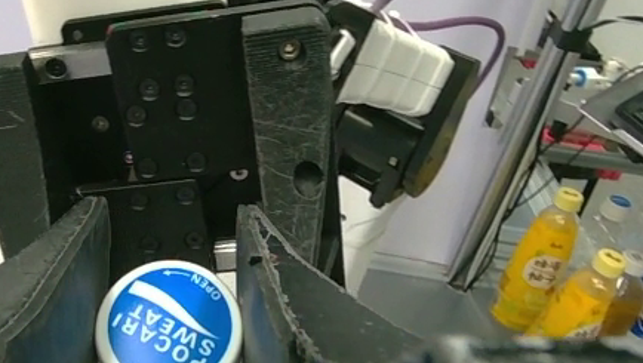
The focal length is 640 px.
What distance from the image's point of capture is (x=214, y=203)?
0.200 meters

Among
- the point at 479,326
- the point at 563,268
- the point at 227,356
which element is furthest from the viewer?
the point at 479,326

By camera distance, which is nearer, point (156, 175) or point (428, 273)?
point (156, 175)

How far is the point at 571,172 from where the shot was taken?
1439 millimetres

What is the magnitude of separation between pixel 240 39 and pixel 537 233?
782 millimetres

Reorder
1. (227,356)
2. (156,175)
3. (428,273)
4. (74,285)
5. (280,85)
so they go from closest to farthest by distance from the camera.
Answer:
(74,285) < (227,356) < (280,85) < (156,175) < (428,273)

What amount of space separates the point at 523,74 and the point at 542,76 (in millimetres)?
53

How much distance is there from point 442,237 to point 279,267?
0.939 meters

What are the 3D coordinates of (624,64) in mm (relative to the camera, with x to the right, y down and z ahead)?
(346, -139, 818)

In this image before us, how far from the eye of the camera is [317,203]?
6.81 inches

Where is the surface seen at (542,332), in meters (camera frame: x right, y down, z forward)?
(0.259, 0.180, 0.847)

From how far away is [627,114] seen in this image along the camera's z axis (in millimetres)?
676

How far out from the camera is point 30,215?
167mm

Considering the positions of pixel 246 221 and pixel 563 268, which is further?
pixel 563 268

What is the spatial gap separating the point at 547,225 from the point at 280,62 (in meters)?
0.777

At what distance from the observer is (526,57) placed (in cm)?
87.5

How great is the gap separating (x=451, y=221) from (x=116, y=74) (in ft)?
2.863

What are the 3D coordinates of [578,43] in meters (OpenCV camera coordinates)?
(0.289, -0.160, 0.795)

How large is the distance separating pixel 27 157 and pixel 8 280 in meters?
0.084

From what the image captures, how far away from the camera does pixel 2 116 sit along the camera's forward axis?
16.0 centimetres

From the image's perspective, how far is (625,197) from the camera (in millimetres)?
899

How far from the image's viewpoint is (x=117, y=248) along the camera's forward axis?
195mm

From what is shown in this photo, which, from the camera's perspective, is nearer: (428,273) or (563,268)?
(563,268)
